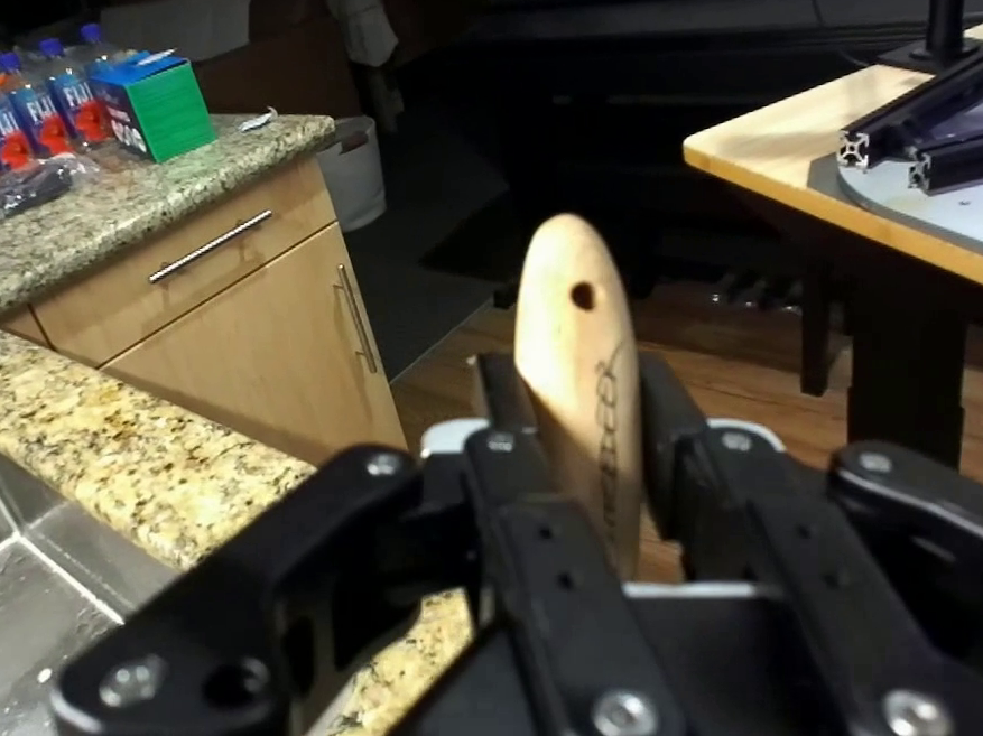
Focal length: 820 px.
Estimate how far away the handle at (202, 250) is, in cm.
115.5
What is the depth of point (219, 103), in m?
2.899
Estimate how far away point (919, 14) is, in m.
1.237
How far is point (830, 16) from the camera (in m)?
1.323
